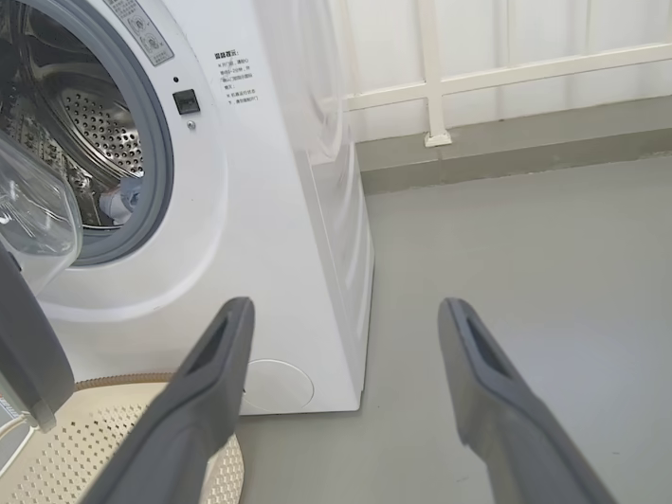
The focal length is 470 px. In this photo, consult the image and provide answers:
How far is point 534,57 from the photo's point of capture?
3.583 feet

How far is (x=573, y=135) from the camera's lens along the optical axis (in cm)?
111.1

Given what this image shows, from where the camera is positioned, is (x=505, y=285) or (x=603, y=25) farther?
(x=603, y=25)

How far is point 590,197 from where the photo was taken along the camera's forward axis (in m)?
1.005

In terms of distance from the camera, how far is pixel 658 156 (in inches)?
43.09

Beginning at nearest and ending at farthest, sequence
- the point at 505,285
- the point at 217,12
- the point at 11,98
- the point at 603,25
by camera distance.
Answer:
the point at 217,12, the point at 11,98, the point at 505,285, the point at 603,25

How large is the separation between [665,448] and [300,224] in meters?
0.468

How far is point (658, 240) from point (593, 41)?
1.712 ft

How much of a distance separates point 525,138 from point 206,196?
36.35 inches

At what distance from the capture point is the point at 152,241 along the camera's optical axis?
525 millimetres

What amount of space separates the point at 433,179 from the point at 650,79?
60.8 centimetres

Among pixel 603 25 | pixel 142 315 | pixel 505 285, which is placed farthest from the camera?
pixel 603 25

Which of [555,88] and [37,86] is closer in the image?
[37,86]

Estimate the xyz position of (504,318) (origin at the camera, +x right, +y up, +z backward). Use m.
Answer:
(0.264, -0.104, -0.740)

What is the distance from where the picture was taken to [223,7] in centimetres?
36.4

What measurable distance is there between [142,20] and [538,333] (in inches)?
25.46

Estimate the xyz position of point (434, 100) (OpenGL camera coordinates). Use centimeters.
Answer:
(23.6, 36.4, -111.2)

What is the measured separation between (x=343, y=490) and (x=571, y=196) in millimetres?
797

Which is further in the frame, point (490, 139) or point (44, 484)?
point (490, 139)

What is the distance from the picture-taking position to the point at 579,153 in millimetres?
1112

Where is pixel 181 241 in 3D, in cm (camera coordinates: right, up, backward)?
(-17.2, 1.2, -51.7)

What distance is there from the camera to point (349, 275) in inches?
24.07

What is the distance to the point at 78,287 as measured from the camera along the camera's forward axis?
57.2cm
